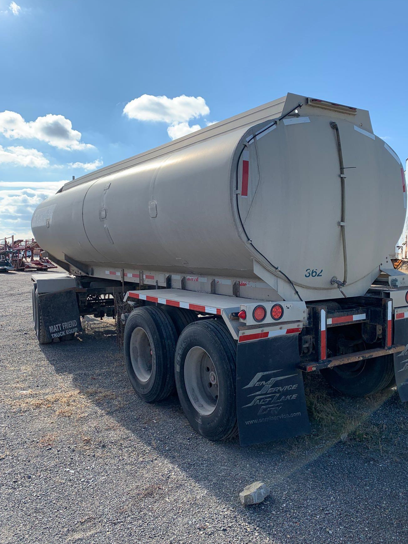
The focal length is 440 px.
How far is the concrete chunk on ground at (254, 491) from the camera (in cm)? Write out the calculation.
Opposite edges: (240, 501), (268, 487)
True span ≈ 22.8 cm
Span in pixels = sqrt((268 - 240)^2 + (501 - 487)^2) = 31 px
Depth = focal length * true span / span in pixels = 440 * 22.8 / 31 = 323.6 cm
